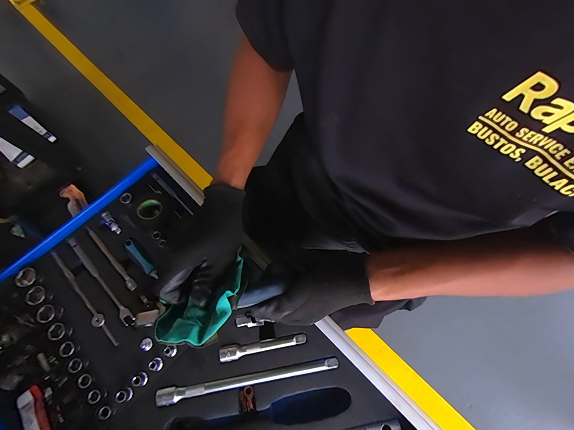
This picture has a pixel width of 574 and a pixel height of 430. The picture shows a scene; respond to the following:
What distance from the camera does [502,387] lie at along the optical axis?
1118mm

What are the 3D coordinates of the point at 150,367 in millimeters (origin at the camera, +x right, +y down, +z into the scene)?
(-186, 208, 349)

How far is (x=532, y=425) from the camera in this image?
1.05 metres

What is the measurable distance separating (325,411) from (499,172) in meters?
0.35

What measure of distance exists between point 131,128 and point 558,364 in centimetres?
243.3

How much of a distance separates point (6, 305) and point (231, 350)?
368mm

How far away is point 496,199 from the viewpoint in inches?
8.46

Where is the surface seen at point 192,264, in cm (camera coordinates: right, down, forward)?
(-11.3, 6.0, 30.6)

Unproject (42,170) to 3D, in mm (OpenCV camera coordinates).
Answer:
(-1117, -204, 1172)

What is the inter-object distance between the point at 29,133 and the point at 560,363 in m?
2.50

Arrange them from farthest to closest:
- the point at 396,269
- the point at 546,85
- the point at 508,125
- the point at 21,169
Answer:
1. the point at 21,169
2. the point at 396,269
3. the point at 508,125
4. the point at 546,85

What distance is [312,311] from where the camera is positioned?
0.28m

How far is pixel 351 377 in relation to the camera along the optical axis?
0.35m

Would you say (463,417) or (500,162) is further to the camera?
(463,417)

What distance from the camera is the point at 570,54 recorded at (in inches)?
5.42

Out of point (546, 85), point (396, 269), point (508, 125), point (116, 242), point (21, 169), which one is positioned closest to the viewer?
point (546, 85)

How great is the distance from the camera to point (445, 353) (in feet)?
3.87

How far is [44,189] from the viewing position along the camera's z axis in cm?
116.8

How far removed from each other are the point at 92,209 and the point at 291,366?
40.3 centimetres

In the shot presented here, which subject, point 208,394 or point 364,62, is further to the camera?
point 208,394

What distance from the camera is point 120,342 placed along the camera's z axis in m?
0.38

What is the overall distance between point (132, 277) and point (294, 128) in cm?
35.3

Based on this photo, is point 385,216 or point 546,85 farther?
point 385,216
